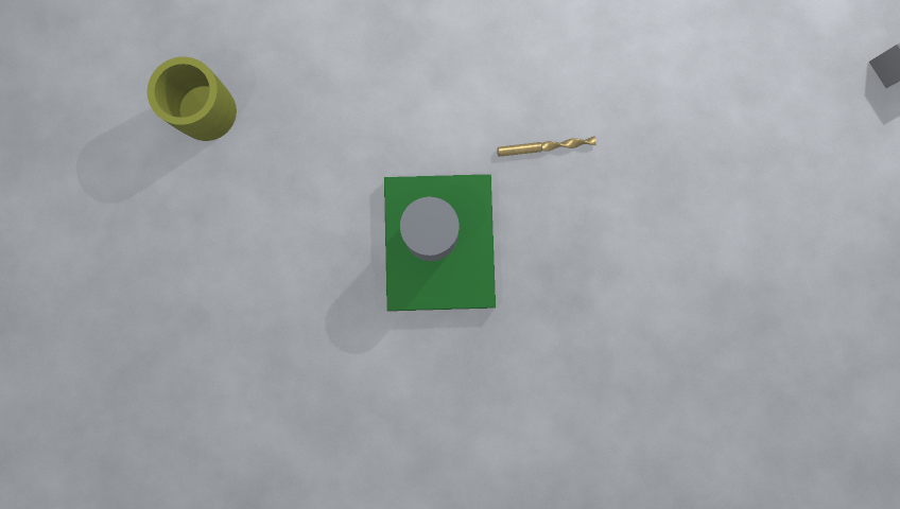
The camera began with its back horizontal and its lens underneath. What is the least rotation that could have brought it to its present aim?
About 5 degrees

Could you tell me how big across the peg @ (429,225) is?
About 0.034 m

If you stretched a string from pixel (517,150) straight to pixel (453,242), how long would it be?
About 0.089 m

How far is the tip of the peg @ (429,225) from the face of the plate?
About 0.039 m

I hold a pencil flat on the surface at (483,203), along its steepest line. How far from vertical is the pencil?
About 90 degrees

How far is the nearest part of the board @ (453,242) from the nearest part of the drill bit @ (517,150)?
About 0.014 m

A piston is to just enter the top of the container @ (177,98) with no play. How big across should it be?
About 0.033 m

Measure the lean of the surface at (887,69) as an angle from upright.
About 0 degrees

